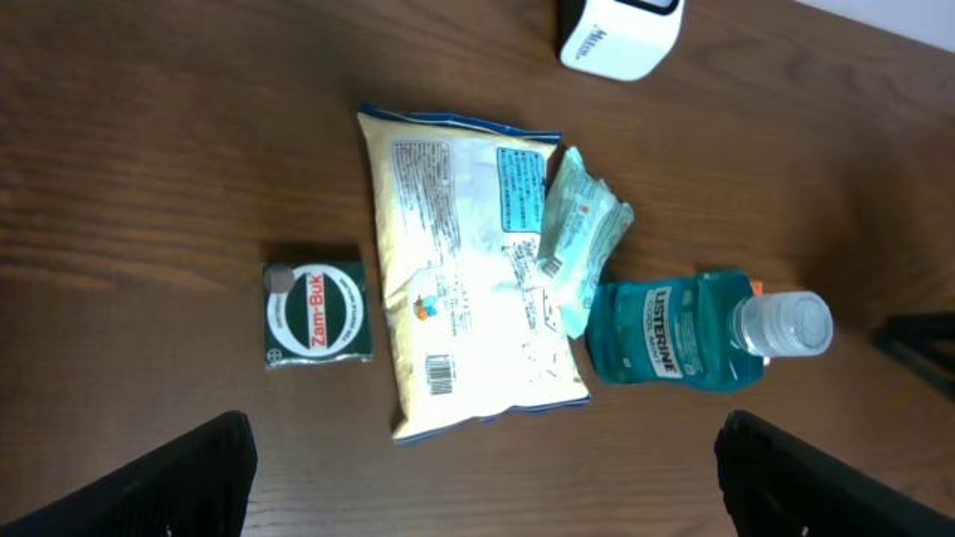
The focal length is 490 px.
**Tell me how wide the blue Listerine bottle is. Roughly is fine. Don't use digits.**
Sixty-nine millimetres

**Tell me how wide the green Zam-Buk box is. Roughly is fine. Don't use digits.**
Fifty-eight millimetres

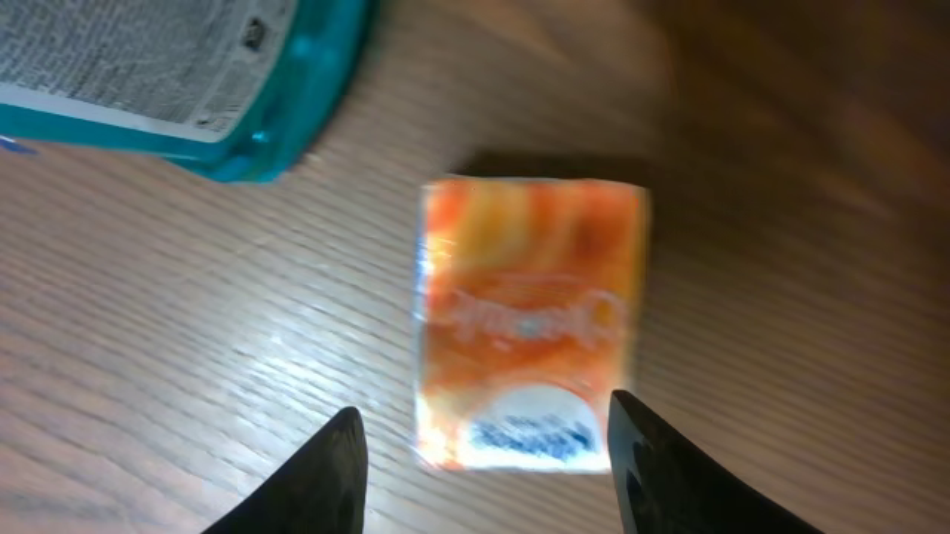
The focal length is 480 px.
**Tell me how wide the orange packet is. Roughly is fine. Don't use digits.**
Fifty millimetres

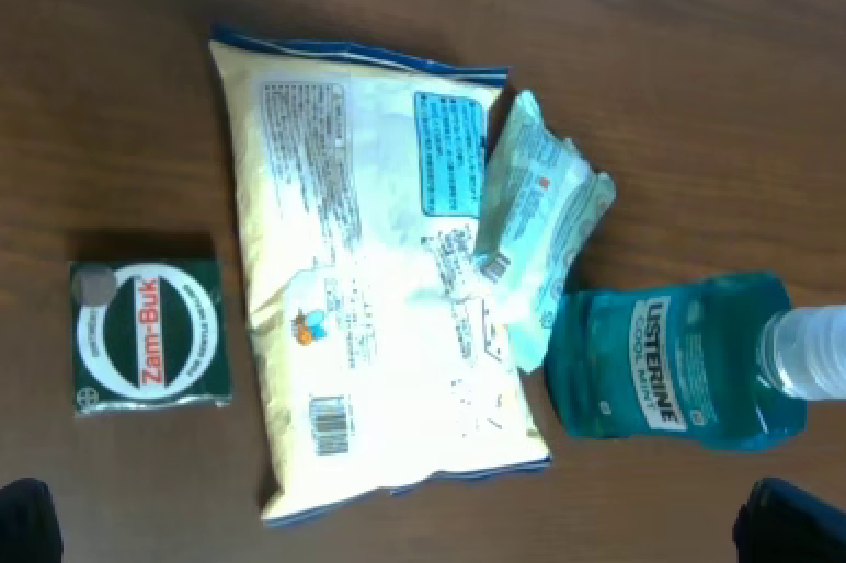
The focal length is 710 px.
**Tell me how wide the small green square tin box is. Roughly is fine. Don't use digits.**
Sixty millimetres

